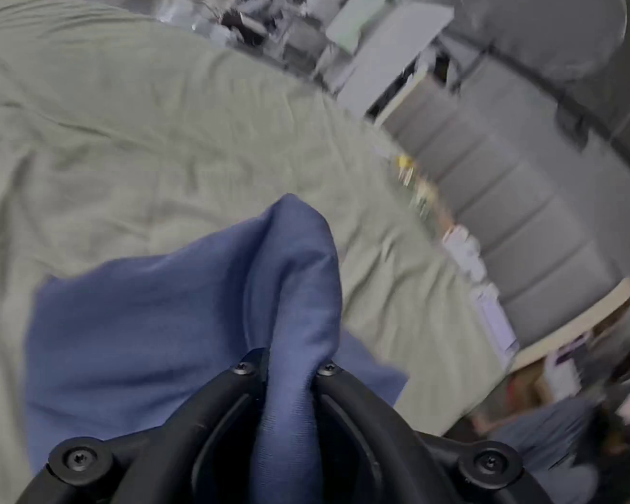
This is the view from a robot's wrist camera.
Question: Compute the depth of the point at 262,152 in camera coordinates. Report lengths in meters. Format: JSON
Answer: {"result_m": 0.407}

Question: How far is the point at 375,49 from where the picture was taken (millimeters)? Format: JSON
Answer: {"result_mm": 2740}

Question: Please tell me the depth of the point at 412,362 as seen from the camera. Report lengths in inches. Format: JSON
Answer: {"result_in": 12.7}

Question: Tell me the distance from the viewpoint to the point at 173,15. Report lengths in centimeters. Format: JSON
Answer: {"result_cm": 231.4}

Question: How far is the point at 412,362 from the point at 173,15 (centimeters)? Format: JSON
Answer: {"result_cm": 427.7}

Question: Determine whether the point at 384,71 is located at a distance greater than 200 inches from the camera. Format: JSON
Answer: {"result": false}

